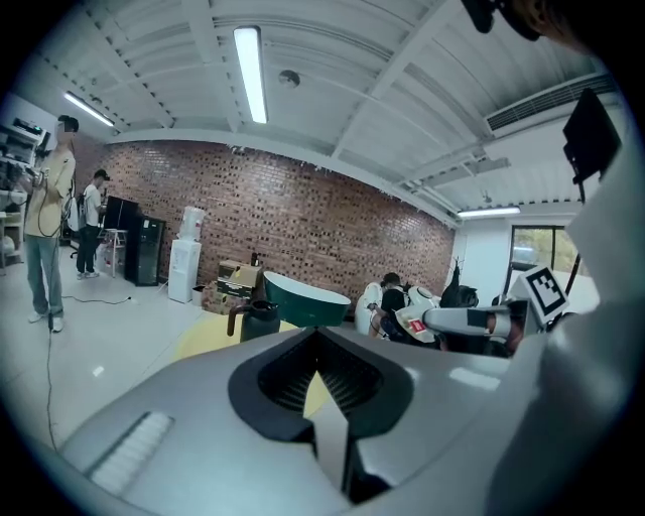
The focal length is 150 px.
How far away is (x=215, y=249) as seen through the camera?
2.033 metres

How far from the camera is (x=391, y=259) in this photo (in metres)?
2.680

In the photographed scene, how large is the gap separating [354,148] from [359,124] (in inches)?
21.52

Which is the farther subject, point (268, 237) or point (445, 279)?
point (445, 279)

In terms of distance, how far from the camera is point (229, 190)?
1.995 metres

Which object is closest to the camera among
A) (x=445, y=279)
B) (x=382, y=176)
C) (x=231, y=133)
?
(x=231, y=133)

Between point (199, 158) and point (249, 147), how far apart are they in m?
0.863

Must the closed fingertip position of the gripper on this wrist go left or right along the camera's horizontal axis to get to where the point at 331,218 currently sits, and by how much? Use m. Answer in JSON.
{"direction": "right", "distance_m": 0.160}

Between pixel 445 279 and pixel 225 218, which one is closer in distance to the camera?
pixel 225 218

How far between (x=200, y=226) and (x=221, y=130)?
5.502 feet

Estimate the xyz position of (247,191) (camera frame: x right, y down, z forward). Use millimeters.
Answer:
(-1094, -970, 2059)

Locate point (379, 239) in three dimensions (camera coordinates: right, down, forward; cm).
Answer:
(104.5, -30.4, 258.7)

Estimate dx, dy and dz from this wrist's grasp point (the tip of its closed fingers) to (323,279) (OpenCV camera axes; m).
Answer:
(0.033, 0.322, 2.322)

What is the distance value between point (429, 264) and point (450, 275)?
93.9cm

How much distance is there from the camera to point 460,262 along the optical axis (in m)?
2.834

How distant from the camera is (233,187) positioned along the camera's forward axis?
6.572ft

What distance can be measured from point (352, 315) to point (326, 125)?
10.246 ft

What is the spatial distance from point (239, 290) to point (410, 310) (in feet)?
6.667

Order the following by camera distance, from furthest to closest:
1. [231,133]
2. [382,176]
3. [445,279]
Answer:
[445,279], [382,176], [231,133]

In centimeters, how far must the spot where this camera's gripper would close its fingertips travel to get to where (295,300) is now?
167.3

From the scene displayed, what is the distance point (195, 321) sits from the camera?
4.634ft

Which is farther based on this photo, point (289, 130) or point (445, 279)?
point (445, 279)

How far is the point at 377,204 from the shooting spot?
2527 mm

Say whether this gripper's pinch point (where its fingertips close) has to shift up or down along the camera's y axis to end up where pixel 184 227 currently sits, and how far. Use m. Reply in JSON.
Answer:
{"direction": "up", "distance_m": 0.439}

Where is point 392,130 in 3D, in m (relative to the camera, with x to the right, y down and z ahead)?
(0.960, -1.682, 1.572)

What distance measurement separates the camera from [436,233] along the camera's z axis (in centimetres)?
293.3

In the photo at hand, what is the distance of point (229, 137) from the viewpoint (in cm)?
185.7
